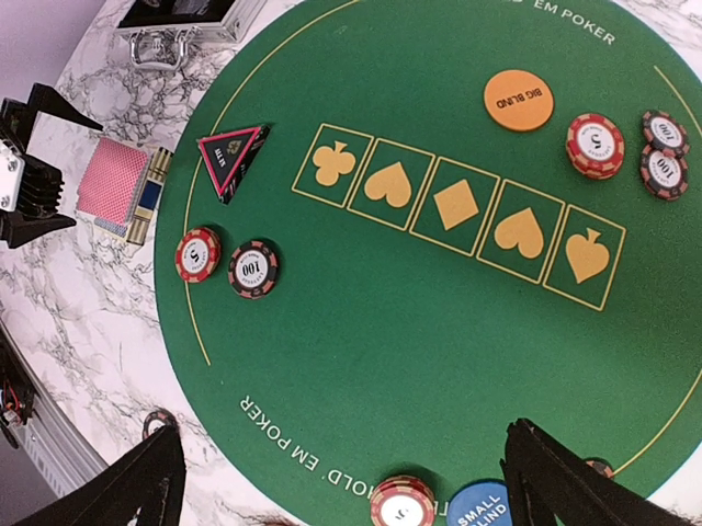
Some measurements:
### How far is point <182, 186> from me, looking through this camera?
11.9 in

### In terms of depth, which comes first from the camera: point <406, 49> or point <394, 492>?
point <394, 492>

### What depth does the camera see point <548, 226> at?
8.3 in

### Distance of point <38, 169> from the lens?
7.4 in

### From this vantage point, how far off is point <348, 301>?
9.6 in

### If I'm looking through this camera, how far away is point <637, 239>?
7.5 in

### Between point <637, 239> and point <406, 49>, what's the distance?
8.4 in

